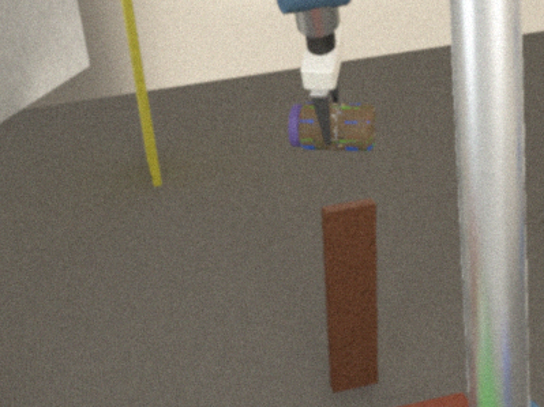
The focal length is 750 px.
How distant is the spot at column 476, row 369 from the jar @ column 342, row 123?
A. 1.6 ft
B. 3.5 ft
-> A.
1.3 ft — is the spot at column 511, row 219 closer than that to the camera?
A. Yes
B. No
-> B.
distance from camera to the spot at column 346, row 255?
A. 6.6 ft
B. 13.7 ft
-> A.
Which one is closer up, the jar @ column 342, row 123 or the spot at column 476, row 369?
A. the jar @ column 342, row 123
B. the spot at column 476, row 369
-> B.
Roughly how far is the spot at column 221, row 282 from the spot at column 511, row 219 in the actual scene?
A. 4.2 ft
B. 7.1 ft
C. 2.4 ft
D. 1.4 ft
-> B.
Tell which is farther away: the spot at column 221, row 282 or the spot at column 199, row 402.
A. the spot at column 199, row 402
B. the spot at column 221, row 282
-> B.
what is distance of the spot at column 190, row 286 to the camera
A. 33.3 ft
B. 63.5 ft
C. 17.5 ft
D. 9.2 ft
-> D.
Camera-to-spot at column 520, row 80 range?
A. 4.6 ft
B. 3.1 ft
C. 2.2 ft
-> C.
